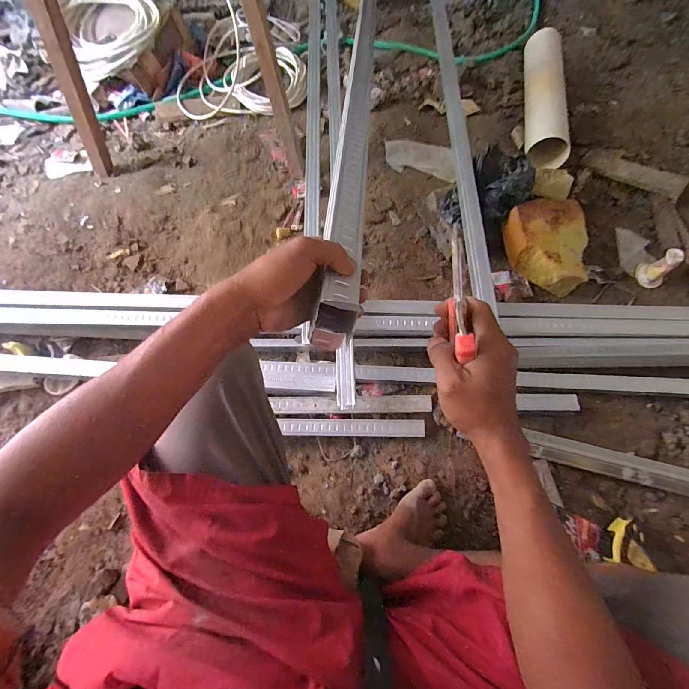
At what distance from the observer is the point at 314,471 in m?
0.706

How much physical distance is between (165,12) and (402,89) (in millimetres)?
854

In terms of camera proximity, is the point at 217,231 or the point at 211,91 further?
the point at 211,91

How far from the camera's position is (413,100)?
4.130 feet

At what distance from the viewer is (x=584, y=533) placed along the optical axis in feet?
2.016

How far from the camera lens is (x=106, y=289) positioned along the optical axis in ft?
2.977

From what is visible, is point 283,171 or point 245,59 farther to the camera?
point 245,59

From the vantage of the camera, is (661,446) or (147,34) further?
(147,34)

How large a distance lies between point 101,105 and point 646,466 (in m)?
1.888

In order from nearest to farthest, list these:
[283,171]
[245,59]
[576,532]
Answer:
[576,532]
[283,171]
[245,59]

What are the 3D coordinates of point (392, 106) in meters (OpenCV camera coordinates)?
(0.177, -0.872, 1.262)

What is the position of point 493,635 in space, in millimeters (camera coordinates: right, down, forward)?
(138, 269, 318)

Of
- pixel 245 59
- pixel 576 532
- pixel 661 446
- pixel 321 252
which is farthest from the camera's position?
pixel 245 59

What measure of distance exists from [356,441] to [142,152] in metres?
1.168

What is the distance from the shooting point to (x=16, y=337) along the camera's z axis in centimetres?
82.2

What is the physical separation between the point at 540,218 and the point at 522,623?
2.792 ft

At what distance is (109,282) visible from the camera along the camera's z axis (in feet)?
3.003

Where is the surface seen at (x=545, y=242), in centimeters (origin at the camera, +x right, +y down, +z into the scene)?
(48.5, -24.6, 82.8)

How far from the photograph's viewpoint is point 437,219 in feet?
3.039

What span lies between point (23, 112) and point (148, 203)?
28.26 inches

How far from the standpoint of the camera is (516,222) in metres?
0.822

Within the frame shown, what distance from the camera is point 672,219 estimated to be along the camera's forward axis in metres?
0.924

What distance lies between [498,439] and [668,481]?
639mm
